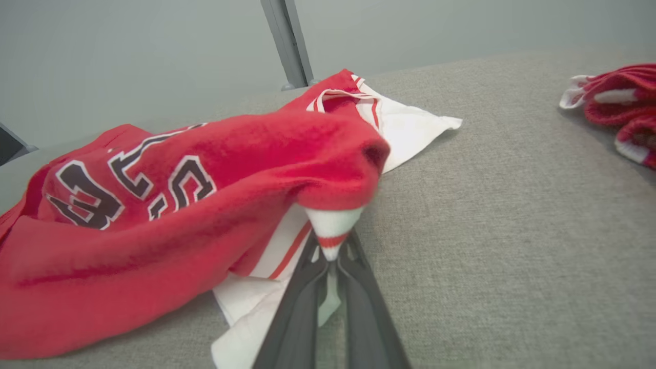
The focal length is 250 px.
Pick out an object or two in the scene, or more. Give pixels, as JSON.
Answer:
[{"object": "white sleeve cuff", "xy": [330, 232]}]

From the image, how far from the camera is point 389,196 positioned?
15.5 centimetres

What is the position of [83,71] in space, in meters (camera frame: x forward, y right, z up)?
(0.628, -0.633, 0.350)

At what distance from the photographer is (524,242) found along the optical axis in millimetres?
121

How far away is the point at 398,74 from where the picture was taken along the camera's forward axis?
11.11 inches

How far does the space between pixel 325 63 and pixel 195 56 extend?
308 millimetres

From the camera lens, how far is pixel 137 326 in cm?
12.5

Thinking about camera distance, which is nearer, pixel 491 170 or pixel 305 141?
pixel 305 141

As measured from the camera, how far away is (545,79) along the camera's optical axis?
21.3 centimetres

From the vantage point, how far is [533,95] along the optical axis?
7.84 inches

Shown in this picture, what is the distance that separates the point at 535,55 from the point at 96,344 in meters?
0.43

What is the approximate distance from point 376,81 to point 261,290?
25.3cm

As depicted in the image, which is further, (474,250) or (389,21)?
(389,21)

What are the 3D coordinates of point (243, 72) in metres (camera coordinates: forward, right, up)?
(0.612, -0.203, 0.324)

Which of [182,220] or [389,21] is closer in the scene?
[182,220]

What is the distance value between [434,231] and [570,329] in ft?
0.22

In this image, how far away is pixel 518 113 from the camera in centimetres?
18.5

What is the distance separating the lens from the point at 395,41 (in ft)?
1.74
